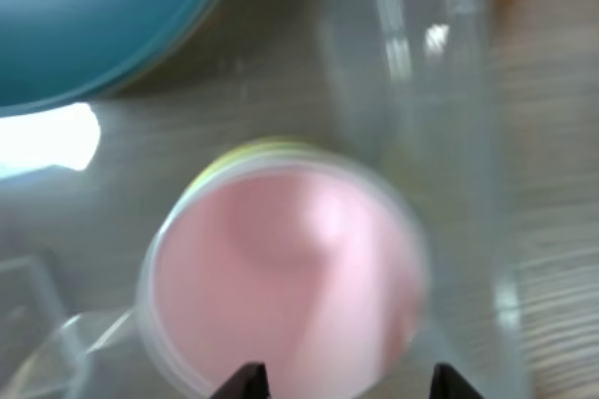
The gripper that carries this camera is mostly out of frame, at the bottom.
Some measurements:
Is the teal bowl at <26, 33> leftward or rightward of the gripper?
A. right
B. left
B.
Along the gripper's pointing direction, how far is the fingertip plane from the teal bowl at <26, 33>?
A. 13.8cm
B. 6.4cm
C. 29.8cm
A.
